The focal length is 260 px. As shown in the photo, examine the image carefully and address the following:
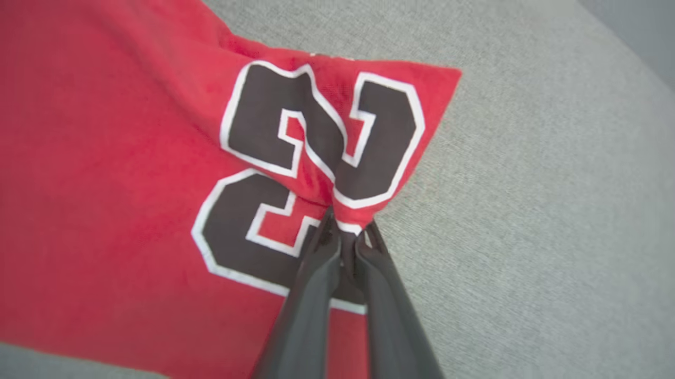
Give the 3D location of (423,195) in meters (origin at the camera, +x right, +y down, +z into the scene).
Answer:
(0.048, 0.004, 0.144)

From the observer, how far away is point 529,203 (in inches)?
6.33

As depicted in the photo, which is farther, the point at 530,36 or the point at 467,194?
the point at 530,36

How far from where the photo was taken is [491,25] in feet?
0.575

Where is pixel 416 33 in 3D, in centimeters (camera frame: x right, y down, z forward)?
(4.9, -9.4, 15.6)

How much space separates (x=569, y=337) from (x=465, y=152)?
138 mm

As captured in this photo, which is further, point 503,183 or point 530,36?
point 530,36

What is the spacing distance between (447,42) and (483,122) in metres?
0.056

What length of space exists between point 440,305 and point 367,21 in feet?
0.545

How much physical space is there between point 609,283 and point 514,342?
91mm

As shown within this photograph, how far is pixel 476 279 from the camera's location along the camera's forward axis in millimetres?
147

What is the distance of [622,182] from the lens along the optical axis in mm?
188

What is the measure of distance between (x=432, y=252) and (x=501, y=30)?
0.163m

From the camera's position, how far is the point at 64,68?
3.76 inches

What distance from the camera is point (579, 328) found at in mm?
161

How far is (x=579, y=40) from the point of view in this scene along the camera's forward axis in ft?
0.660

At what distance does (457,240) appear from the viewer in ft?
0.480

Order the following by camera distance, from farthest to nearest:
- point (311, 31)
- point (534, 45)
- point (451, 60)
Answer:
point (534, 45) → point (451, 60) → point (311, 31)

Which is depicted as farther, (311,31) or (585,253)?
(585,253)

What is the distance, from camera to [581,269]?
166 millimetres

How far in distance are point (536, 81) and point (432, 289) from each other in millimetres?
162

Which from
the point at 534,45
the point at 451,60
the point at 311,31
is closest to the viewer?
the point at 311,31

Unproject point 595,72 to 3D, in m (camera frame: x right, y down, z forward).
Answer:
(0.209, -0.093, 0.199)
